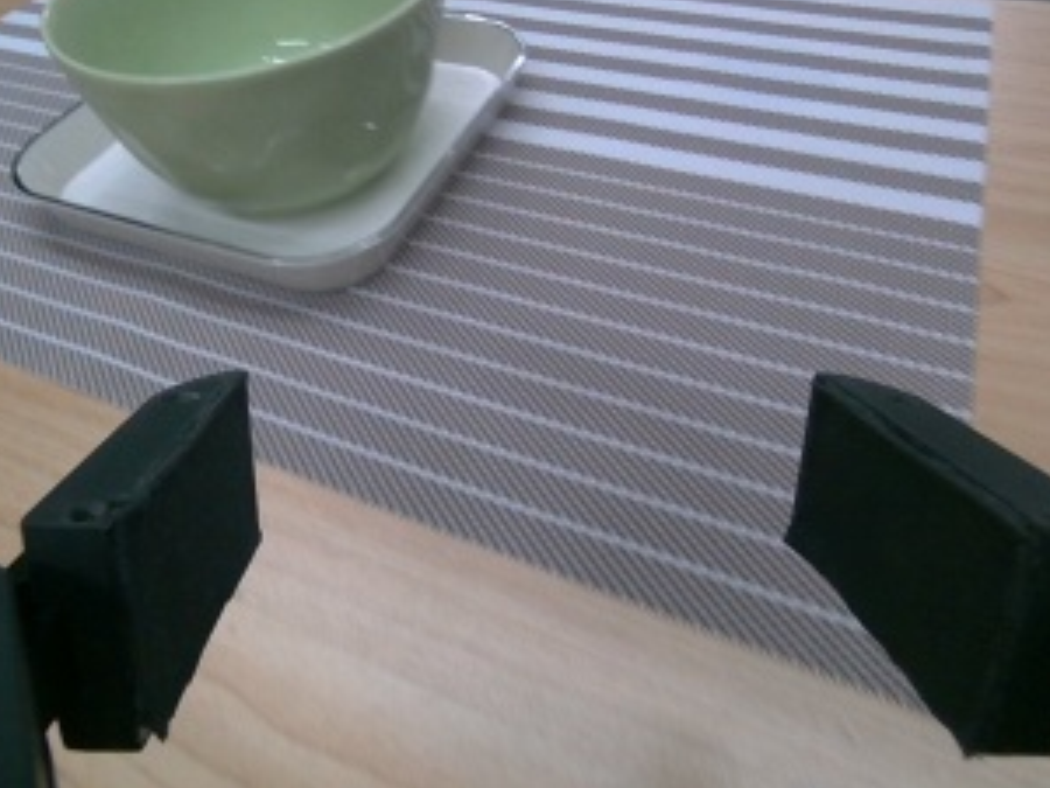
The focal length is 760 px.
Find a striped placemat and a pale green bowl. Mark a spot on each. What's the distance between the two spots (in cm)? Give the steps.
Striped placemat: at (694, 239), depth ≈ 23.2 cm
Pale green bowl: at (278, 117), depth ≈ 20.1 cm
Offset in the image plane ≈ 12.3 cm
Depth offset = 23.2 - 20.1 = 3.1 cm
Total distance = sqrt(offset in the image plane^2 + depth offset^2) = sqrt(12.3^2 + 3.1^2) = 12.7 cm
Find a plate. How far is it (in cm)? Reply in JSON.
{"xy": [54, 169], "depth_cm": 27.0}
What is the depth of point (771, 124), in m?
0.267
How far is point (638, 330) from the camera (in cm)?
21.0
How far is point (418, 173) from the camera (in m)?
0.261
